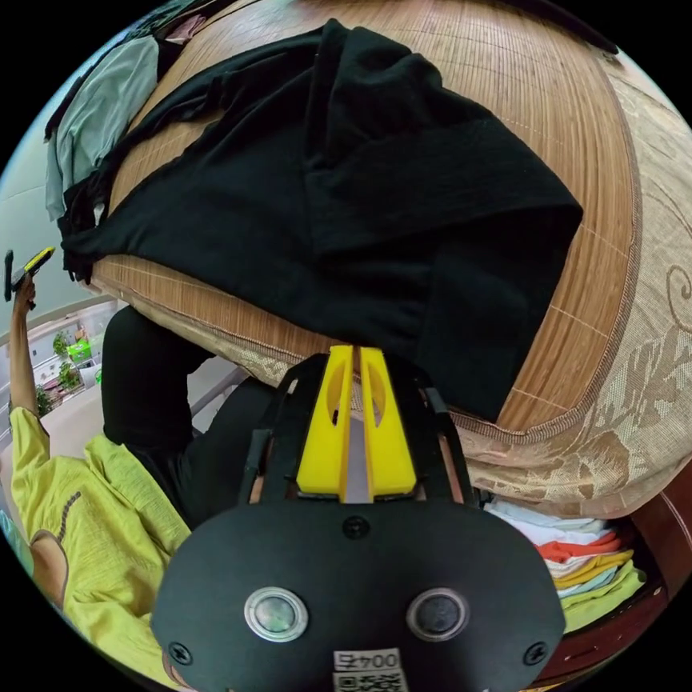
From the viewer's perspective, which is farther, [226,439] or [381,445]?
[226,439]

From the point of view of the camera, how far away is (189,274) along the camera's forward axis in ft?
0.70

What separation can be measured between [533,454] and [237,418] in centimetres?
32.9

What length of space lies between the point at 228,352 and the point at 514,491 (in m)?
0.36

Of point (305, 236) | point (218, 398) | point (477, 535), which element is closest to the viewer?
point (477, 535)

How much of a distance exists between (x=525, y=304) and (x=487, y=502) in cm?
30.2

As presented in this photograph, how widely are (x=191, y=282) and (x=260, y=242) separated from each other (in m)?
0.12

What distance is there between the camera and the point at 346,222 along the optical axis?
143mm

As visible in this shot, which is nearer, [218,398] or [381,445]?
[381,445]

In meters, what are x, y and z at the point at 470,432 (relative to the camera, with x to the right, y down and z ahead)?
(0.109, 0.075, 0.166)

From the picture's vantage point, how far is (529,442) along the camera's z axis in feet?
0.47

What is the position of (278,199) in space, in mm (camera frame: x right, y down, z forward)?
(-58, -124, 162)

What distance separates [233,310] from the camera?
0.21 meters

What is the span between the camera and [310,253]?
0.543 ft

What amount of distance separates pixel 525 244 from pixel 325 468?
0.550 feet

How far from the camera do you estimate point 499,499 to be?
22.4cm

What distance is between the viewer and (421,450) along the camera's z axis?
0.214 ft

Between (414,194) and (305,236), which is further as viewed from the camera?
(305,236)

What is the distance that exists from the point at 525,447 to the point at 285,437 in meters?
0.21

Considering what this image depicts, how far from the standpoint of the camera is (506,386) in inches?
5.09

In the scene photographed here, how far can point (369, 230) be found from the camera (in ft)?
0.46

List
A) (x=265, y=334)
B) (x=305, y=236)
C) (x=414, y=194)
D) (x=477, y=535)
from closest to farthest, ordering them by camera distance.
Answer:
(x=477, y=535), (x=414, y=194), (x=305, y=236), (x=265, y=334)

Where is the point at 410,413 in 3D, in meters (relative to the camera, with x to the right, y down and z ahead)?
(0.024, 0.025, 0.078)
